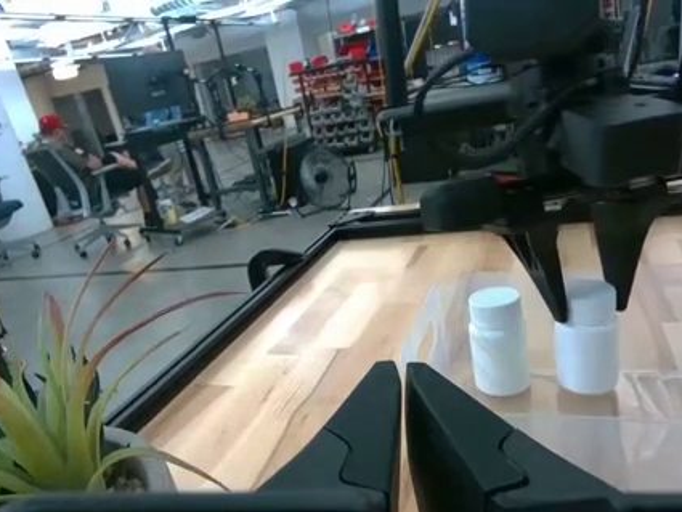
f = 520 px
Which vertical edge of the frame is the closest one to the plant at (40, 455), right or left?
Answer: Left
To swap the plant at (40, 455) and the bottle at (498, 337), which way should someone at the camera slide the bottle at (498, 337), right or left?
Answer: Left
